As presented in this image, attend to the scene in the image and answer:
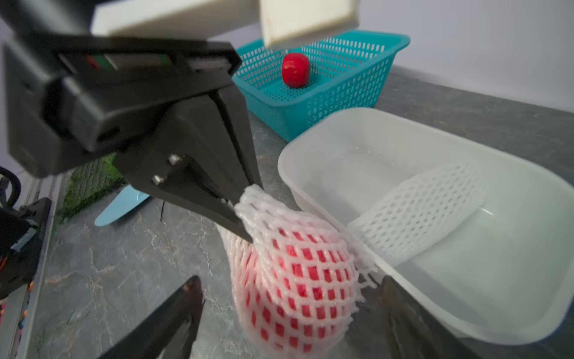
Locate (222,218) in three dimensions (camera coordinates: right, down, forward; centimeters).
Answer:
(-3.2, 2.0, 9.9)

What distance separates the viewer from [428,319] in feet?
0.217

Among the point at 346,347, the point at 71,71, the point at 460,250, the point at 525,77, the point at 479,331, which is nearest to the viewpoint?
the point at 71,71

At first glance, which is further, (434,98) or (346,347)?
(434,98)

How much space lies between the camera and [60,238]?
32.9 cm

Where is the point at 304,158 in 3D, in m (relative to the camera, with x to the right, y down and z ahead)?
(0.023, -0.021, 0.274)

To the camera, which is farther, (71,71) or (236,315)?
(236,315)

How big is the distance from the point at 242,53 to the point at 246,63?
0.022m

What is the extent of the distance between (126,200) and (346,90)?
40.1 cm

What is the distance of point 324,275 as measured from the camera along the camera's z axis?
0.302 ft

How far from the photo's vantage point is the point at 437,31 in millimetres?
384

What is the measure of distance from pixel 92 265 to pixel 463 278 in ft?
1.459

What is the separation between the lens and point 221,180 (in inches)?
3.53

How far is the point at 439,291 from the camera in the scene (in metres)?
0.179

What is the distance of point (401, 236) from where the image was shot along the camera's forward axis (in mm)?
181

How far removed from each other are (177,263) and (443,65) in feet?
1.853

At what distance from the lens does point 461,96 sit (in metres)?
0.359
